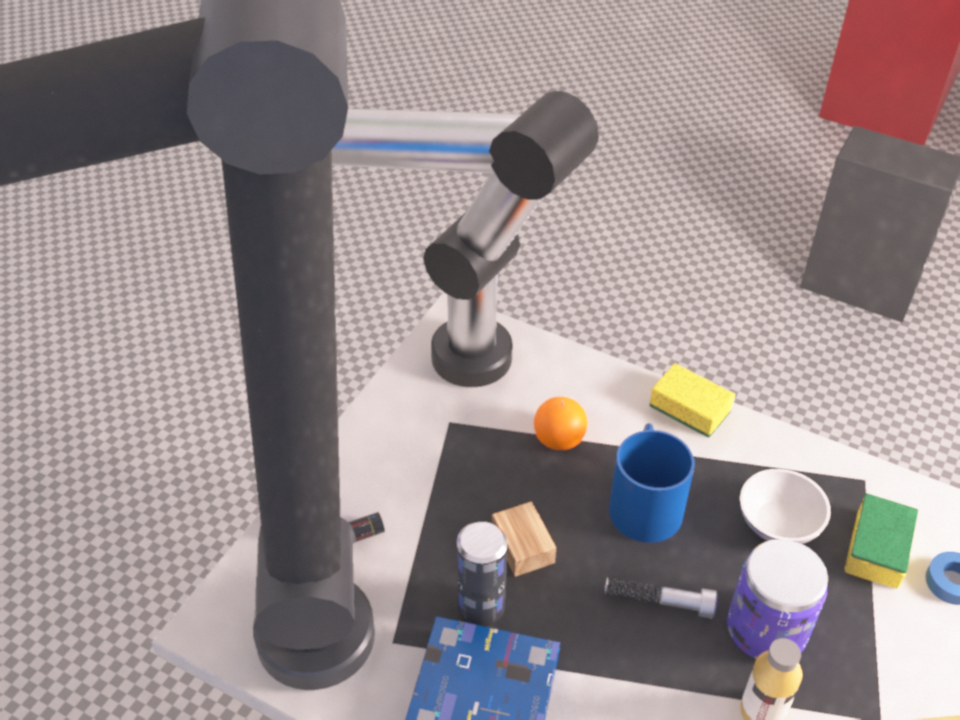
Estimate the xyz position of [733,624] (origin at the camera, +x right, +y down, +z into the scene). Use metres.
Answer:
(0.278, 0.290, 1.268)

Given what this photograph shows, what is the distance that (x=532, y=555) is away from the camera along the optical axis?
4.342 feet

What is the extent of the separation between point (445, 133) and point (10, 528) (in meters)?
1.34

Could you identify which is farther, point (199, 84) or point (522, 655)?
point (522, 655)

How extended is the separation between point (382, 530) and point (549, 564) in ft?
0.66

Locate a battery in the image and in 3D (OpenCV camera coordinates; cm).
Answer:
(367, 526), at (-13.2, 19.6, 136.0)

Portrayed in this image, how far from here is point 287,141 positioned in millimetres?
742

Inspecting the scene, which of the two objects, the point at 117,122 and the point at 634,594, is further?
the point at 634,594

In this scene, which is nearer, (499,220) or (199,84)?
(199,84)

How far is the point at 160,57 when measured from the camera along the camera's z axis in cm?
72.9

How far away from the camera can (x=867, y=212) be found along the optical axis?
2397 mm

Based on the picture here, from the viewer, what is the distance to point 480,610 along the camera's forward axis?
4.154 ft

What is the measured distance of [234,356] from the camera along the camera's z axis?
2.46 m

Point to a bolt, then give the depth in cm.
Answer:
(668,596), 129.6 cm

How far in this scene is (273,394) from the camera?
3.085ft

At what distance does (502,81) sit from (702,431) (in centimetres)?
191.5

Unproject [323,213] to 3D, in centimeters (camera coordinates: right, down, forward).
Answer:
(-11.2, -10.5, 83.0)

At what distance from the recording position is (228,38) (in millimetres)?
697

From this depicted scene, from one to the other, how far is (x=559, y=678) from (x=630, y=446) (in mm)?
284
